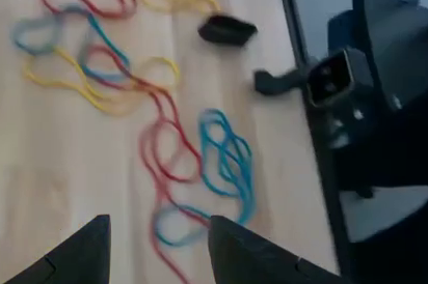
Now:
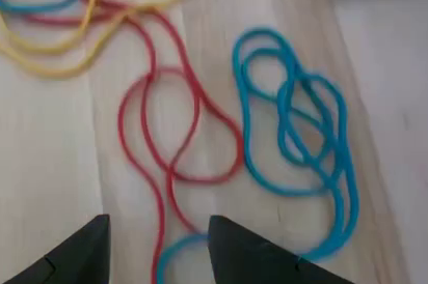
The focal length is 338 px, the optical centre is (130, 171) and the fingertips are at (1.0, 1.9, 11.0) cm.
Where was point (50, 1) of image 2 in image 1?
[109, 73]
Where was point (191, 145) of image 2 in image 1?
[176, 161]
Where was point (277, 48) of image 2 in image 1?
[222, 121]
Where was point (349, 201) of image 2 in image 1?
[250, 202]
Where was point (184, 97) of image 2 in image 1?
[174, 137]
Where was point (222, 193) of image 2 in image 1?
[189, 187]
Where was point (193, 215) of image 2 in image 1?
[174, 195]
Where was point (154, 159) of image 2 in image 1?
[157, 165]
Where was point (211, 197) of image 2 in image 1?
[184, 188]
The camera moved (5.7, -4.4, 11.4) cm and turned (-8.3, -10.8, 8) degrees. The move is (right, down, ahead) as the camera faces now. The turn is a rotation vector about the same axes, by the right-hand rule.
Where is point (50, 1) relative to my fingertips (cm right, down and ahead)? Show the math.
Same point in image 1: (109, 73)
Lens distortion: small
Corrected for the turn = (109, 73) rotated by (8.3, 10.8, -8) degrees = (156, 17)
Parallax in x = 156 − 50 = 106 px
Pixels from centre = 156 − 130 = 26 px
Depth = (focal length × move right − pixels from centre × move ahead) / parallax = (338 × 5.7 − 26 × 11.4) / 106 = (1926.6 − 296.4) / 106 = 1630.2 / 106 = 15.4 cm
Right of the camera = (x − centre x) × depth / focal length = (50 − 130) × 15.4 / 338 = -3.6 cm
Down from the camera = (y − centre y) × depth / focal length = (1 − 171) × 15.4 / 338 = -7.7 cm
From the fingertips = (right, down, depth) − fingertips = (-3.6, -7.7, 15.4) − (1.0, 1.9, 11.0) = (-4.6, -9.6, 4.4) cm
Between the fingers? no
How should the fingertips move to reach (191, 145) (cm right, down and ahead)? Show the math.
Same point in image 1: (176, 161)
Lens distortion: small
Corrected for the turn = (176, 161) rotated by (8.3, 10.8, -8) degrees = (239, 98)
Parallax in x = 239 − 191 = 48 px
Pixels from centre = 239 − 130 = 109 px
Depth = (focal length × move right − pixels from centre × move ahead) / parallax = (338 × 5.7 − 109 × 11.4) / 48 = (1926.6 − 1242.6) / 48 = 684 / 48 = 14.2 cm
Right of the camera = (x − centre x) × depth / focal length = (191 − 130) × 14.2 / 338 = 2.6 cm
Down from the camera = (y − centre y) × depth / focal length = (145 − 171) × 14.2 / 338 = -1.1 cm
From the fingertips = (right, down, depth) − fingertips = (2.6, -1.1, 14.2) − (1.0, 1.9, 11.0) = (1.6, -3.0, 3.2) cm
Between the fingers? no
